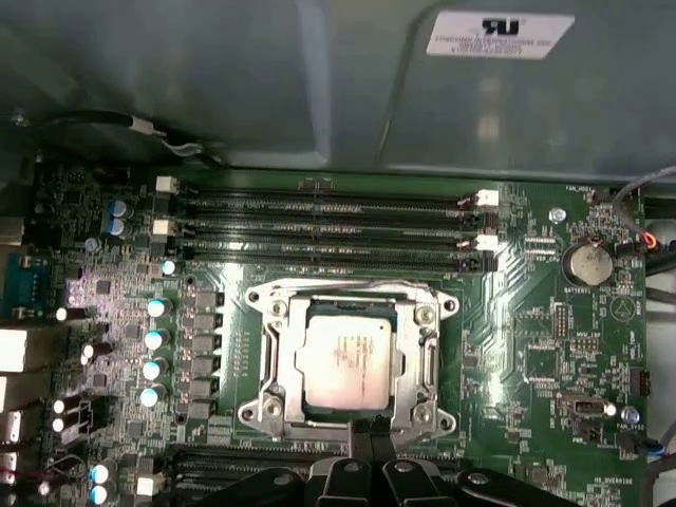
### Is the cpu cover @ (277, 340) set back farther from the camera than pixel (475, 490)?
Yes

